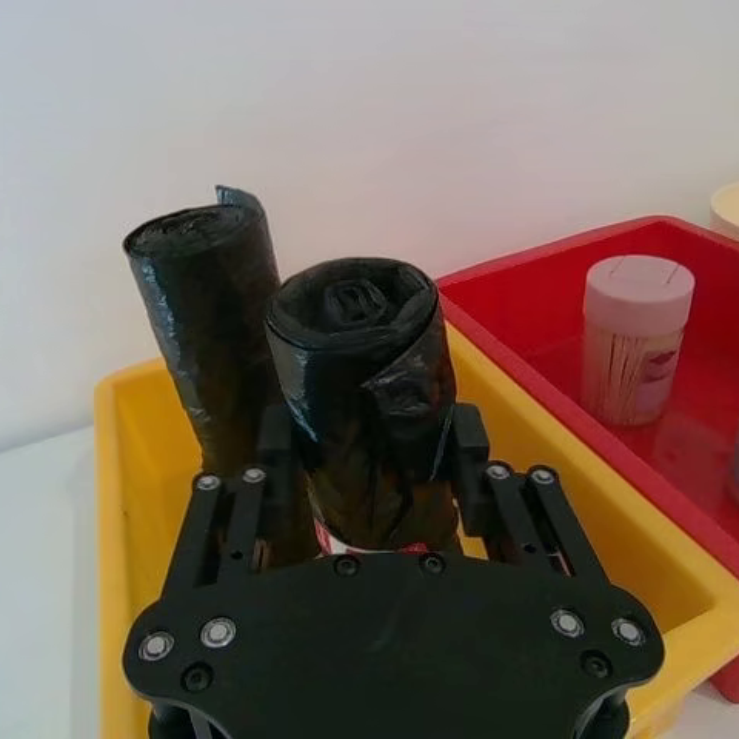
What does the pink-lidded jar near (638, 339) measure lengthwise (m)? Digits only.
0.098
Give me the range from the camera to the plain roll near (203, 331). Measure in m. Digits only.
0.214
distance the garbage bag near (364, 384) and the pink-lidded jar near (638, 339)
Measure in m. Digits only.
0.221
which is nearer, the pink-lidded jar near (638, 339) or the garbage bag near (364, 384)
garbage bag
